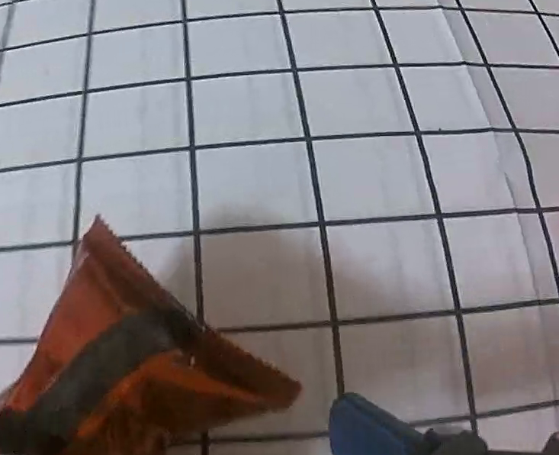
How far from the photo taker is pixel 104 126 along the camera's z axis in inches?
9.21

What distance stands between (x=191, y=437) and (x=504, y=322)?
12.2 cm

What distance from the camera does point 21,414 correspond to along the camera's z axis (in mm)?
134

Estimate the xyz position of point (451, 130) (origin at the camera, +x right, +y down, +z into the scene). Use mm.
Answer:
(75, -42, 236)

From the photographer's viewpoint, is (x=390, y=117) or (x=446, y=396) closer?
(x=446, y=396)

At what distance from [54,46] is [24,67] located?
0.74 inches

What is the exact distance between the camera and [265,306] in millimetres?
202

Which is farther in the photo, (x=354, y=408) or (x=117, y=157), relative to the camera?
(x=117, y=157)

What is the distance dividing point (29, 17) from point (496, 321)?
0.26 meters

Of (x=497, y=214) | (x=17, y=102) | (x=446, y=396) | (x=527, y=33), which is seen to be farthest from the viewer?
(x=527, y=33)

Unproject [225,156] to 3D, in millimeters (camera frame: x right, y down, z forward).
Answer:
(-21, -28, 228)

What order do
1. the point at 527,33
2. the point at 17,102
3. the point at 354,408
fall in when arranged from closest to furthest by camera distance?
the point at 354,408
the point at 17,102
the point at 527,33

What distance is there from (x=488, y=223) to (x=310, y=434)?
108 mm

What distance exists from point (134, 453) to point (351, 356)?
0.08m

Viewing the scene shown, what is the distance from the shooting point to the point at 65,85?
245 mm

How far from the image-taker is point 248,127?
0.23m

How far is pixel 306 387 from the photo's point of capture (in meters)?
0.19

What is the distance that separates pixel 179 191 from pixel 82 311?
7.9 centimetres

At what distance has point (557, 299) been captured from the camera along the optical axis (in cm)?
20.5

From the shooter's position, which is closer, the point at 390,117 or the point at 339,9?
the point at 390,117

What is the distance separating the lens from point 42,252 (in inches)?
8.20

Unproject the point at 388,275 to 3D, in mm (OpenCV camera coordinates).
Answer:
(41, 17, 208)

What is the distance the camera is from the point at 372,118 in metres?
0.24
